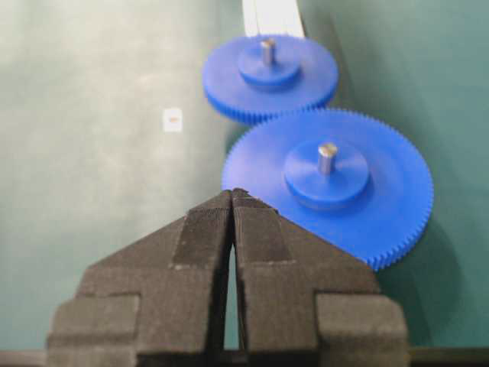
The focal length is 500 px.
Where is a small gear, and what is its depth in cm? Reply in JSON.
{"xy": [258, 78], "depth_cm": 42.8}
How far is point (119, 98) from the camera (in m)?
0.525
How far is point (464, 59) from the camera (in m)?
0.533
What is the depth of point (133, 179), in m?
0.448
